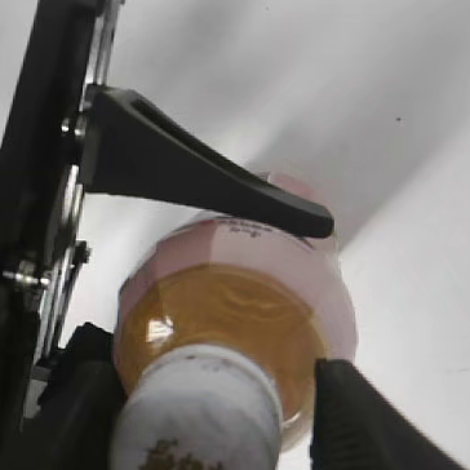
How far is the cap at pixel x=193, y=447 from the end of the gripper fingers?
0.026 m
